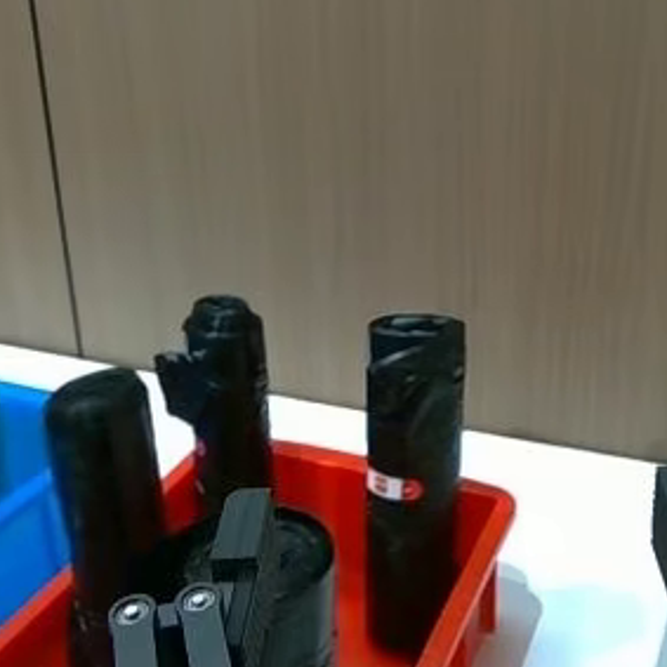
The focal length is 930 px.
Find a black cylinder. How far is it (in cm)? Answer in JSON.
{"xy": [413, 392], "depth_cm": 41.5}
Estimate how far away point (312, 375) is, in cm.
68.6
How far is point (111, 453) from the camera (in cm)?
36.1
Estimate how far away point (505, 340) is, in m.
0.626
